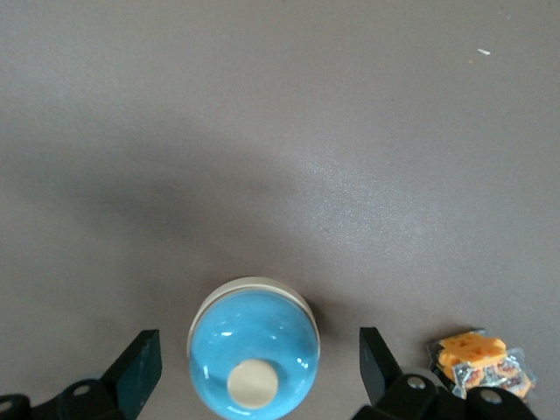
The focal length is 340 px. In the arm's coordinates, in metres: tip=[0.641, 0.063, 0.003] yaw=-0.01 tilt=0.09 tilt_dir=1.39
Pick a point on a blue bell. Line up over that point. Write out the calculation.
Blue bell: at (254, 360)
Where the gripper would land: (259, 334)
Offset right in the image ≈ 0.000 m
Offset up in the image ≈ 0.002 m
Image right, in the arm's axes = (cos(yaw), sin(yaw)) = (cos(-0.01), sin(-0.01)) = (1.000, -0.010)
Image up, in the arm's axes = (-sin(yaw), cos(yaw)) = (0.010, 1.000)
Move = offset right × image right + offset up × image up = 0.000 × (1.000, -0.010) + 0.002 × (0.010, 1.000) = (0.000, 0.002) m
Goal = tip + move = (0.641, 0.063) + (0.000, 0.002) = (0.641, 0.065) m
Distance to move = √(0.000² + 0.002²) = 0.002 m
Lined up to begin with (within 0.02 m)? 0.002 < 0.02, so yes
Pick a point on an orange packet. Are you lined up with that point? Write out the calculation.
Orange packet: at (477, 360)
Where the gripper would land: (259, 334)
Offset right in the image ≈ 0.098 m
Offset up in the image ≈ -0.008 m
Image right, in the arm's axes = (cos(yaw), sin(yaw)) = (cos(-0.01), sin(-0.01)) = (1.000, -0.010)
Image up, in the arm's axes = (-sin(yaw), cos(yaw)) = (0.010, 1.000)
Move = offset right × image right + offset up × image up = 0.098 × (1.000, -0.010) + (-0.008) × (0.010, 1.000) = (0.098, -0.009) m
Goal = tip + move = (0.641, 0.063) + (0.098, -0.009) = (0.739, 0.054) m
Distance to move = √(0.098² + (-0.009)²) = 0.098 m
Lined up (within 0.02 m)? 0.098 ≥ 0.02, so no
